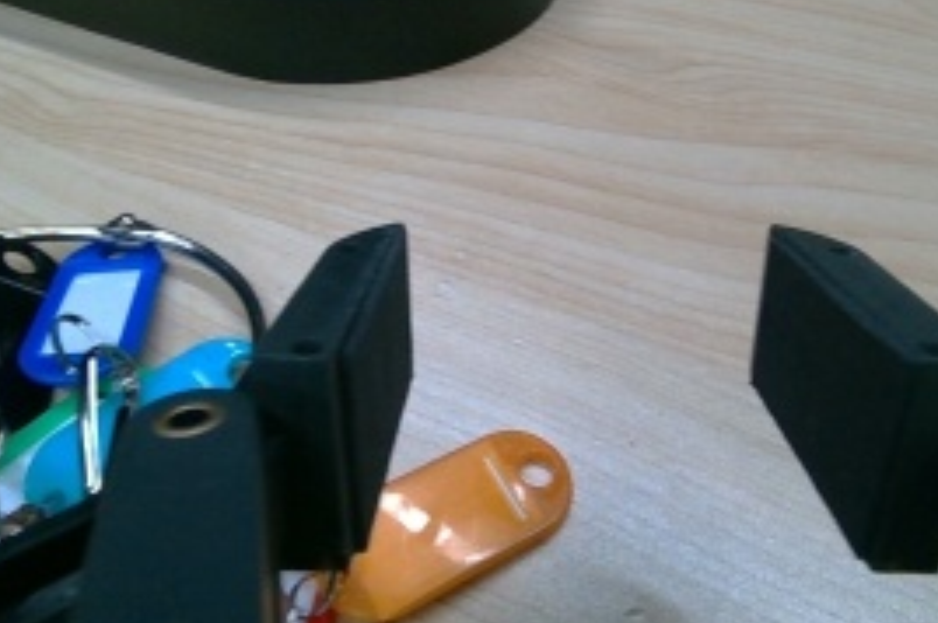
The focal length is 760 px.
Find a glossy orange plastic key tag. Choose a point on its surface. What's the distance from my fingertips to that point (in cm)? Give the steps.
Where the fingertips would meet: at (583, 303), depth ≈ 11.2 cm
Glossy orange plastic key tag: at (477, 509), depth ≈ 13.3 cm
Forward = object depth - fingertip depth = 13.3 - 11.2 = 2.1 cm
Right of the fingertips ≈ -1.7 cm
Down from the fingertips ≈ 3.7 cm
Distance = √(forward² + right² + down²) = √(2.1² + (-1.7)² + 3.7²) = 4.6 cm
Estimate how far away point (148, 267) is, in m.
0.169
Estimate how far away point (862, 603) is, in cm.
12.9
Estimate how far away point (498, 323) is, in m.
0.167
